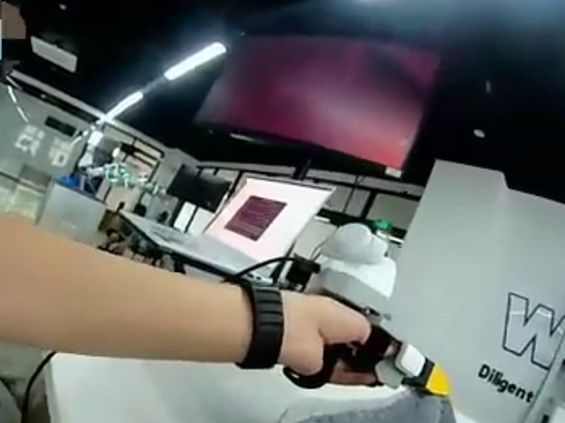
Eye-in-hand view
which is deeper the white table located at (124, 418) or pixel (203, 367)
Between the white table located at (124, 418) and pixel (203, 367), the more distant from the lens is pixel (203, 367).
